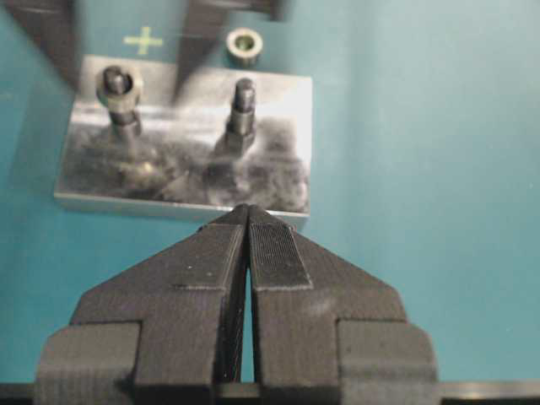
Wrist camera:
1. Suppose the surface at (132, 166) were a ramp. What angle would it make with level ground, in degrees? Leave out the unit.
1
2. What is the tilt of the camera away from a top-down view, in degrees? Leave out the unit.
23
